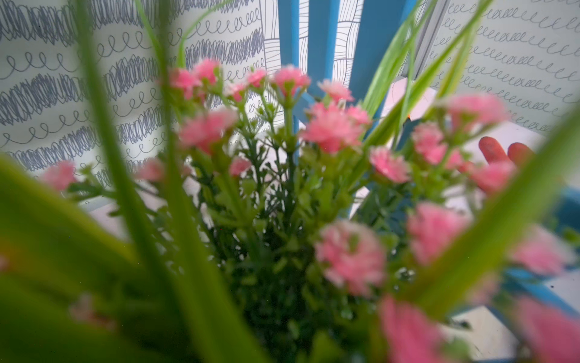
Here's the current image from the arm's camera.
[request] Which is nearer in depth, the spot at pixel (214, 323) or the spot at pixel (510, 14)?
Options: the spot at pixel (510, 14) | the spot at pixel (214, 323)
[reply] the spot at pixel (214, 323)
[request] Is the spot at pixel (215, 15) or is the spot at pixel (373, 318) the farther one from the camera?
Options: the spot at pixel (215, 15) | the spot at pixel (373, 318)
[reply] the spot at pixel (215, 15)
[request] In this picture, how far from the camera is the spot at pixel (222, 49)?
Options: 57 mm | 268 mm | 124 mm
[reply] 268 mm
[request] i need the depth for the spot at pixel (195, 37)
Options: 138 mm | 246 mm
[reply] 246 mm
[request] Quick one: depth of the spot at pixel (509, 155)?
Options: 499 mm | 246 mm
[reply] 246 mm
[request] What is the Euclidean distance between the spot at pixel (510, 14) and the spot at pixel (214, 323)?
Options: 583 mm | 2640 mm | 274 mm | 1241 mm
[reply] 583 mm
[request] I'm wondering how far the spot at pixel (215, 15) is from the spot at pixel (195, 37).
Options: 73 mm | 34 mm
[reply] 34 mm
